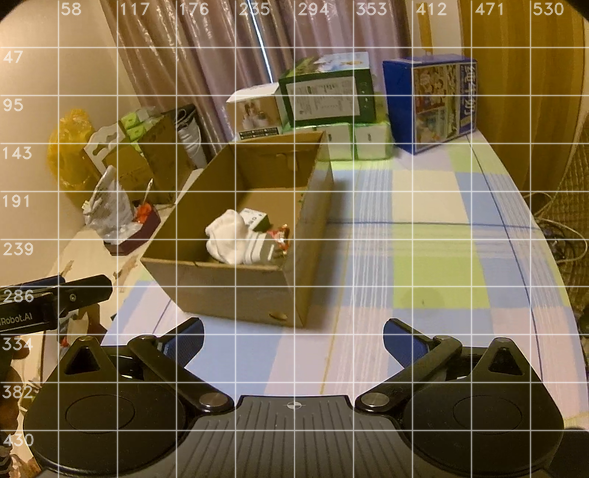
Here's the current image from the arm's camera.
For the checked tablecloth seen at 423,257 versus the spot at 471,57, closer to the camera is the checked tablecloth seen at 423,257.
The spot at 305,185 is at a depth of 58.9 centimetres.
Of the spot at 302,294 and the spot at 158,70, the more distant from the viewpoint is the spot at 158,70.
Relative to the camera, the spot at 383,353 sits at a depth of 31.8 centimetres.
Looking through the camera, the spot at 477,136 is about 61.0 centimetres away.
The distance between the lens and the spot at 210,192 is 50.0 centimetres.
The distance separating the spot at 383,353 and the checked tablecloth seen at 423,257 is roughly 17.4 centimetres.
